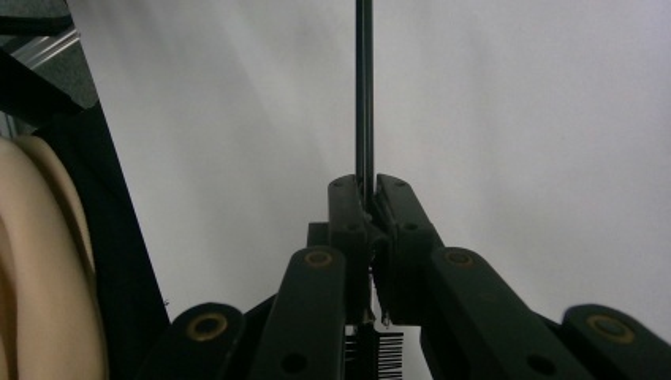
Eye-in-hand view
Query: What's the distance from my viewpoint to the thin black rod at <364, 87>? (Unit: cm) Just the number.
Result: 10.8
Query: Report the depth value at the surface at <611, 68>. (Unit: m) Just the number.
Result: 0.172
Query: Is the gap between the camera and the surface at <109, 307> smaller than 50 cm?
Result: yep
